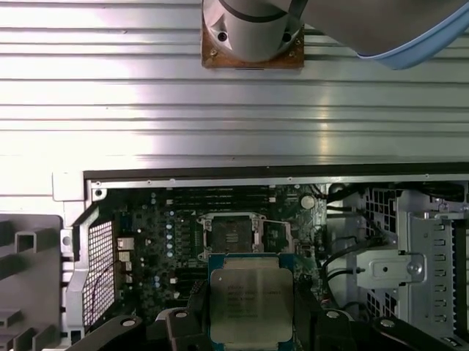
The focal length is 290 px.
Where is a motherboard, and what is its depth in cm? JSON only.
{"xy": [171, 228], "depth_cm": 43.1}
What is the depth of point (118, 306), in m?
0.398
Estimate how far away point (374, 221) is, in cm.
41.9
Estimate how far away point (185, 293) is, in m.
0.422
